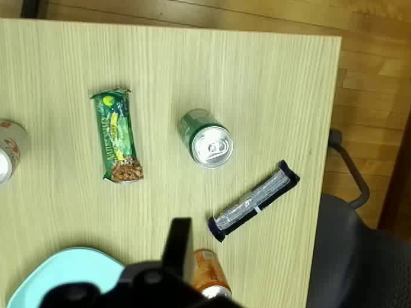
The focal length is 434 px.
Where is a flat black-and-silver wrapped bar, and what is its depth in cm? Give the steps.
Position in the image: (254, 202)
Opposite edges: (212, 233), (292, 170)
Span in pixels = √((292 - 212)² + (233 - 170)²) = 102 px
True span ≈ 15.8 cm
Distance from the camera = focal length × true span / span in pixels = 434 × 15.8 / 102 = 67.2 cm
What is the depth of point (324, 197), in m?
1.033
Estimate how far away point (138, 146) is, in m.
0.617
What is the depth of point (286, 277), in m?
0.764
